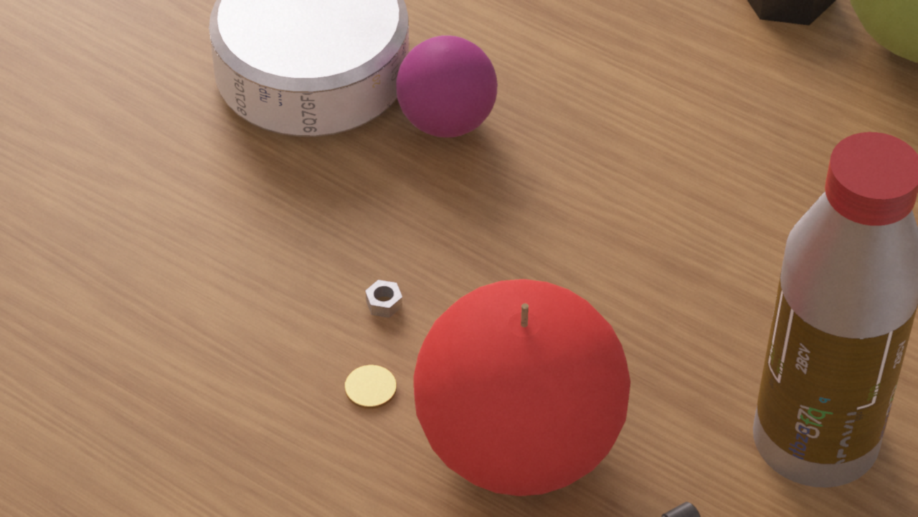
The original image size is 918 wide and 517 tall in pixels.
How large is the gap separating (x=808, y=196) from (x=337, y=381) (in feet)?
0.708

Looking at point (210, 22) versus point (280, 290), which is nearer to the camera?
point (280, 290)

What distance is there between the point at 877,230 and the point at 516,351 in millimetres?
132

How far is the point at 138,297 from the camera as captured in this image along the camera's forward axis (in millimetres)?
851

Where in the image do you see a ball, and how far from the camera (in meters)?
[447, 86], 0.877 meters

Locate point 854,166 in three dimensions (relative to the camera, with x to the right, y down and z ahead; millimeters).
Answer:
(129, -30, 694)

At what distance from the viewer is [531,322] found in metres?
0.750

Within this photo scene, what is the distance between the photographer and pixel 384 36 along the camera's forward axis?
89.8 centimetres

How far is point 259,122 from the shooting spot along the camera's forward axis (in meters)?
0.904

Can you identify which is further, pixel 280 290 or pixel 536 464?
pixel 280 290

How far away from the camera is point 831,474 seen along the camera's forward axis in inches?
30.95

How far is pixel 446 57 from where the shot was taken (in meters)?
0.880

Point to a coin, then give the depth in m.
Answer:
(370, 386), 0.820 m

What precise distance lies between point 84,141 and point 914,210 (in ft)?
1.149

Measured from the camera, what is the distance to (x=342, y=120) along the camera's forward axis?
900 millimetres

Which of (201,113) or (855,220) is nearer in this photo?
(855,220)

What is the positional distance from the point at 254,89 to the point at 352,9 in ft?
0.187

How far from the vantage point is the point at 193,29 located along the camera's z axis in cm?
95.2

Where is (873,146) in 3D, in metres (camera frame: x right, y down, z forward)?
(0.136, -0.037, 0.700)
